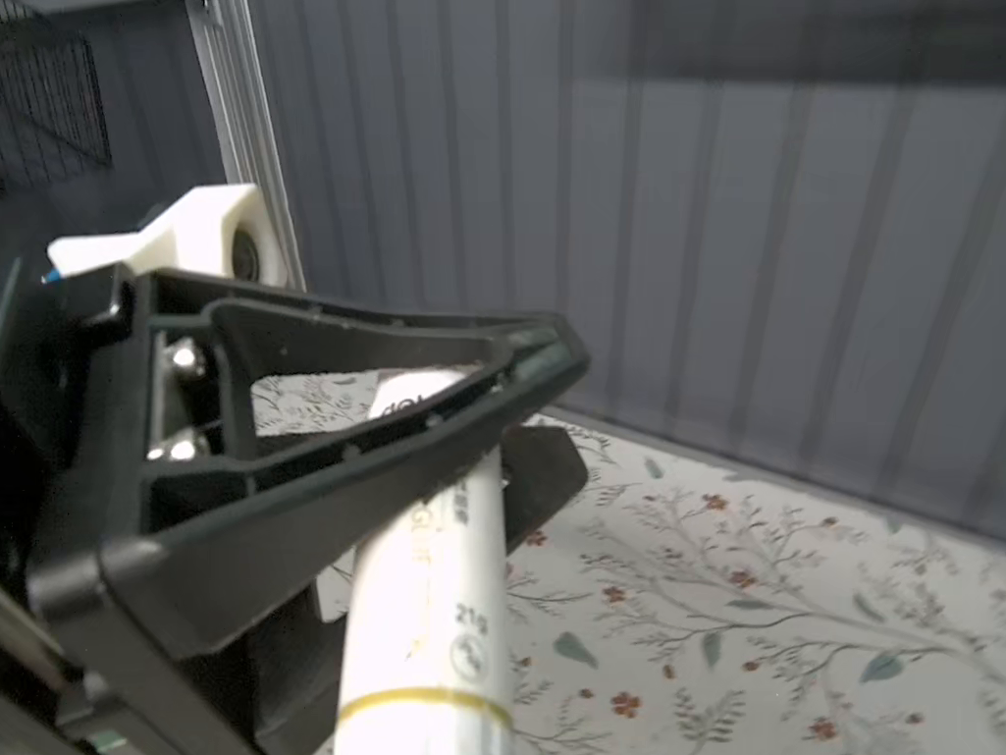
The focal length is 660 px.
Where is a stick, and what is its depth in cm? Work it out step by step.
Position in the image: (425, 631)
Endpoints: (343, 666), (511, 670)
Size in the image = √((511 − 343)² + (670 − 666)²) = 168 px
Real size ≈ 2.3 cm
Depth = focal length × real size / size in the image = 660 × 2.3 / 168 = 9.0 cm
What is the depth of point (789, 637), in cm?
42.3
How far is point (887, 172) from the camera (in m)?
0.42
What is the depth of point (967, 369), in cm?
44.9
